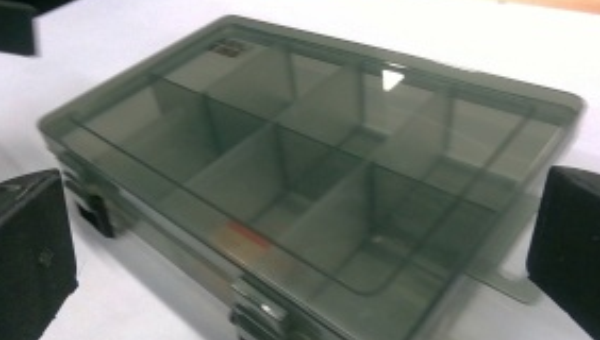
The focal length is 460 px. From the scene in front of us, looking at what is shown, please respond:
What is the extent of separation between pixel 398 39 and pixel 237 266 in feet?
0.81

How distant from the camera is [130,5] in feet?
1.52

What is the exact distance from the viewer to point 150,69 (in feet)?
0.80

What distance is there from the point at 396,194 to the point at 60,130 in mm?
154

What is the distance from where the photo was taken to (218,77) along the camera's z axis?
0.23 meters

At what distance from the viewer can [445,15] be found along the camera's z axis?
349mm

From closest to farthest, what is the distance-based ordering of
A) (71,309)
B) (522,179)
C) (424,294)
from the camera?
(424,294), (522,179), (71,309)

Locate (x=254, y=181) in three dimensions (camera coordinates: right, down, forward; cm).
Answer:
(-2.0, 0.5, 20.0)

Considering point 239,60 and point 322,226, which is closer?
point 322,226

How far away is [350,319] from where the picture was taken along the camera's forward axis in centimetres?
11.8

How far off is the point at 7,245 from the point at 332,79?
17.9 centimetres

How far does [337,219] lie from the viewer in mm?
168

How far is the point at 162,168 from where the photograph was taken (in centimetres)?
17.5

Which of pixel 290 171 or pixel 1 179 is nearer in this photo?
pixel 290 171

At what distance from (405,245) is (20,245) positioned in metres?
0.15

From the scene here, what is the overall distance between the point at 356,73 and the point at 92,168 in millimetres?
128

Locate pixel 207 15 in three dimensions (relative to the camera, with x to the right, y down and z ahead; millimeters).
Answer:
(-83, -136, 412)

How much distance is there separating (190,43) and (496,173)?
0.18 metres

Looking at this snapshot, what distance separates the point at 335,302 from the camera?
0.12m

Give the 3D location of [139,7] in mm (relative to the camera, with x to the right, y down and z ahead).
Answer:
(-160, -161, 456)

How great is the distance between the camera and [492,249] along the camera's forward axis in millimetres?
139

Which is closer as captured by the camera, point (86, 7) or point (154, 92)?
point (154, 92)

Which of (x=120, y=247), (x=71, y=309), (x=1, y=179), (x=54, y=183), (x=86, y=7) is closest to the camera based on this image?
(x=54, y=183)
